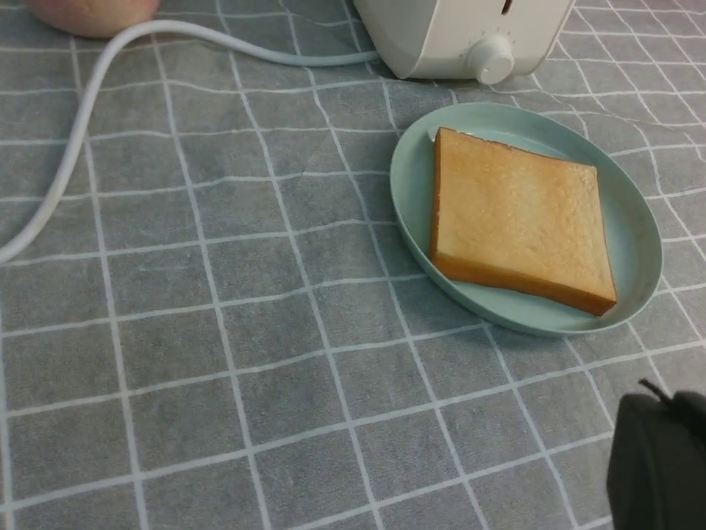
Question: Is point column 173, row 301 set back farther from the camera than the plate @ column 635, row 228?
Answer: No

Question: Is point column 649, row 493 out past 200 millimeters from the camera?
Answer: No

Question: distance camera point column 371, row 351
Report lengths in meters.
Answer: 0.343 meters

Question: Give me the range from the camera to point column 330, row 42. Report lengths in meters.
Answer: 0.476 meters

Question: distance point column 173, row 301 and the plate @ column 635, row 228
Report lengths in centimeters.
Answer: 29.3 centimeters

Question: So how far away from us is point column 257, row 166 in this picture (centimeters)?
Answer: 39.3 centimeters

